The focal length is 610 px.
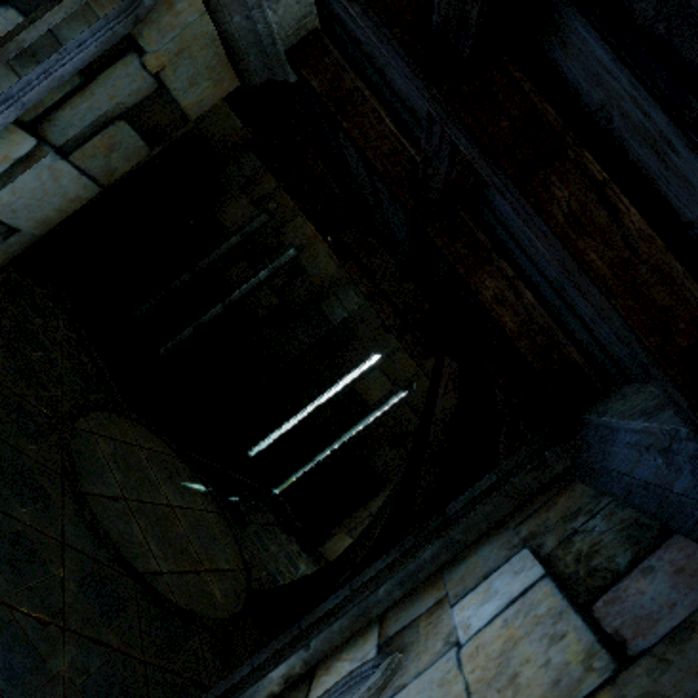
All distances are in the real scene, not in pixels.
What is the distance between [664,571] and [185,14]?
3455mm

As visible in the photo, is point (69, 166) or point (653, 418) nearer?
point (653, 418)

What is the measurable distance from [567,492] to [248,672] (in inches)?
83.7

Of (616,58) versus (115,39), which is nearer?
(616,58)

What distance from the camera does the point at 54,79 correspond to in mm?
3113

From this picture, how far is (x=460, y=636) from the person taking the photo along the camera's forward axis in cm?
240

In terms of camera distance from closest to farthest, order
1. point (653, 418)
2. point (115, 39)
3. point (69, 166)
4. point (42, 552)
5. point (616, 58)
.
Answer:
point (616, 58)
point (653, 418)
point (115, 39)
point (69, 166)
point (42, 552)

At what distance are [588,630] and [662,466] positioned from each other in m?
0.80

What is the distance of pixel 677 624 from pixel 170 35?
3579mm

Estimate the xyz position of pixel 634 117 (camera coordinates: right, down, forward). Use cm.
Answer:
(83, -67, 173)

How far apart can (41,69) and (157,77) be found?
2.36 feet

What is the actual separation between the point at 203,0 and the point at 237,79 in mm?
822

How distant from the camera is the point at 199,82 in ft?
12.9

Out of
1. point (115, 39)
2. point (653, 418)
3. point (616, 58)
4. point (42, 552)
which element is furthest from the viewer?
point (42, 552)

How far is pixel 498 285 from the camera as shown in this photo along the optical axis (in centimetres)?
364

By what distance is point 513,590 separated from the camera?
95.4 inches

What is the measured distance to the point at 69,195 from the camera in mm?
4089

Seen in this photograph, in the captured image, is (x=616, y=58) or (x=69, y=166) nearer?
(x=616, y=58)

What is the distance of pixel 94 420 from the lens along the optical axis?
319 inches

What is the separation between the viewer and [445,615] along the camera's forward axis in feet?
8.89

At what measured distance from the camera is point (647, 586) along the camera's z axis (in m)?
1.77

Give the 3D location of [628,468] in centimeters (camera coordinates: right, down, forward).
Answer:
(121, 52, 258)

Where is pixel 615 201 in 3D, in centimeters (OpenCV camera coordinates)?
(88, -49, 198)
